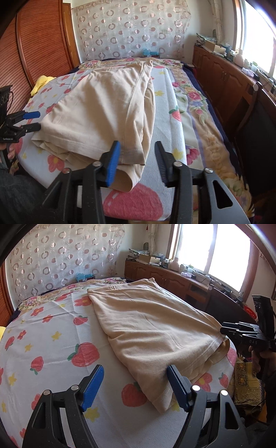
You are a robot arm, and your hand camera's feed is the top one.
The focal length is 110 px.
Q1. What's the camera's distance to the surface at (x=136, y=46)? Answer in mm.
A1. Estimated at 1718 millimeters.

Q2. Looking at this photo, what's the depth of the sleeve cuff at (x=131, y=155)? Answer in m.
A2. Looks like 0.111 meters.

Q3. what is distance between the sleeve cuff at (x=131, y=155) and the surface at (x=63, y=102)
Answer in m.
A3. 0.189 meters

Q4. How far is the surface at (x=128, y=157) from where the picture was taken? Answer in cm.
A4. I'd say 11.0 centimeters.

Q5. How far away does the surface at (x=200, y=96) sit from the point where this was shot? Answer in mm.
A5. I'd say 666 millimeters.

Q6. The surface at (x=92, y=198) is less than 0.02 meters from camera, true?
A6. no

